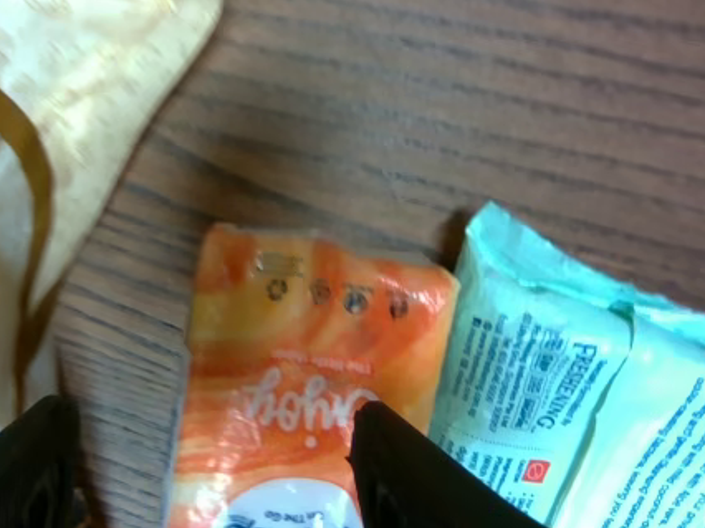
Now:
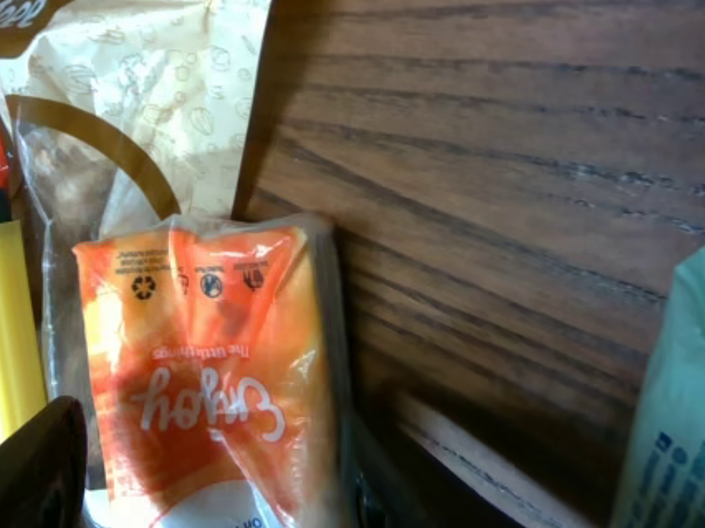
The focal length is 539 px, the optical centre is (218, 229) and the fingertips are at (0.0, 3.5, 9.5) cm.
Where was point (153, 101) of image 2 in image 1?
[67, 84]
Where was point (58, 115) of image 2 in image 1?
out of view
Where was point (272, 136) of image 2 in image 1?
[148, 134]
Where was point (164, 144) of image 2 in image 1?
[60, 130]
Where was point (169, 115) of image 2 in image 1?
[76, 100]
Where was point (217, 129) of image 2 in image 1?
[118, 122]
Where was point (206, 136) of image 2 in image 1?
[105, 127]
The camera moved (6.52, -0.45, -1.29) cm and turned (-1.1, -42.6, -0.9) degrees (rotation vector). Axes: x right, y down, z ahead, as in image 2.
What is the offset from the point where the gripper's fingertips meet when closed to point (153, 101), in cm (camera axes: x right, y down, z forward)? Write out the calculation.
Match in image 1: (67, 84)
Lens distortion: small
Without the rotation = (67, 84) rotated by (1.1, 42.6, 0.9) degrees = (495, 61)
Shift in x = 495 - 153 = 342 px
Pixels from centre = 495 - 218 = 277 px
Depth = (focal length * move right - pixels from centre * move ahead) / shift = (539 * 6.52 - 277 * (-1.29)) / 342 = (3514.28 - (-357.33)) / 342 = 3871.61 / 342 = 11.3 cm
Right of the camera = (x - centre x) * depth / focal length = (153 - 218) * 11.3 / 539 = -1.4 cm
Down from the camera = (y - centre y) * depth / focal length = (101 - 229) * 11.3 / 539 = -2.7 cm
Offset = (right, down, depth) - fingertips = (-1.4, -2.7, 11.3) - (0.0, 3.5, 9.5) = (-1.4, -6.2, 1.8) cm
Between the fingers? no
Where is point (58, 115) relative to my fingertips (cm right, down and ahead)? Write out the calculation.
Match in image 1: out of view, so can't triangulate
Estimated depth ~ 11.4 cm
Right of the camera = (x - centre x) * depth / focal length = (58 - 218) * 11.4 / 539 = -3.4 cm
Down from the camera = (y - centre y) * depth / focal length = (115 - 229) * 11.4 / 539 = -2.4 cm
Offset = (right, down, depth) - fingertips = (-3.4, -2.4, 11.4) - (0.0, 3.5, 9.5) = (-3.4, -5.9, 1.9) cm
Between the fingers? no
